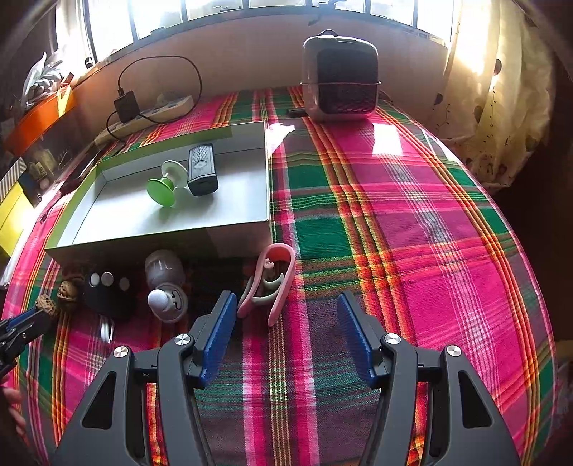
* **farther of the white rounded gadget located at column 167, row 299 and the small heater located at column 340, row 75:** the small heater
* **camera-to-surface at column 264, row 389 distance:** 10.0 cm
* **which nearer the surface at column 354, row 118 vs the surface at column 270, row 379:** the surface at column 270, row 379
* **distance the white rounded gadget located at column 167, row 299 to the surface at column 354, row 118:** 32.5 cm
